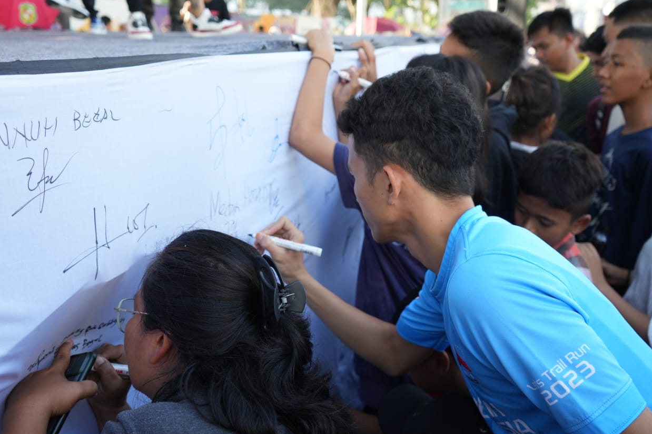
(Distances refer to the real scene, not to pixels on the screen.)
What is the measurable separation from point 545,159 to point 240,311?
1610 millimetres

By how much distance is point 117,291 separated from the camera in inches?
60.7

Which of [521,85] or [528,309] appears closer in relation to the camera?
[528,309]

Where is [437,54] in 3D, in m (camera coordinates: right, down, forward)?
(0.45, -0.66, 2.49)

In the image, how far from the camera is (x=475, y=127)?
4.71 ft

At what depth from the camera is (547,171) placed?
238 cm

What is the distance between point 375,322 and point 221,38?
2.85 m

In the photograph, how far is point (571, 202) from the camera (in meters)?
2.33

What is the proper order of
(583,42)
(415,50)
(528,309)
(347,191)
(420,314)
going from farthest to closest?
(583,42) > (415,50) > (347,191) > (420,314) > (528,309)

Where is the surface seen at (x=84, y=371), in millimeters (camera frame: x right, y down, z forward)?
(-552, 353, 1430)

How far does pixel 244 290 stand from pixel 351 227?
1690mm

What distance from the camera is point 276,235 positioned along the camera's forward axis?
2076 millimetres

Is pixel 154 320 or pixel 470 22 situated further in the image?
pixel 470 22

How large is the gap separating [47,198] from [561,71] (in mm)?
4439

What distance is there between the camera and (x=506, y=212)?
9.02 ft

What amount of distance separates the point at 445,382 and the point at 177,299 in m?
1.14

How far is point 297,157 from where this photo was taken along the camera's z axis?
2359mm

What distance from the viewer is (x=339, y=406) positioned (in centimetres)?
136

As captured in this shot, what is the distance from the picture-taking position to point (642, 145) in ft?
9.35

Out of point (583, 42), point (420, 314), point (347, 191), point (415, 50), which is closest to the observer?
point (420, 314)

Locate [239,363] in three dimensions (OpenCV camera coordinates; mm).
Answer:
(-175, 297, 1256)

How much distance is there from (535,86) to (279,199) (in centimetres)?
173

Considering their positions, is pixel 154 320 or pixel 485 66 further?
pixel 485 66
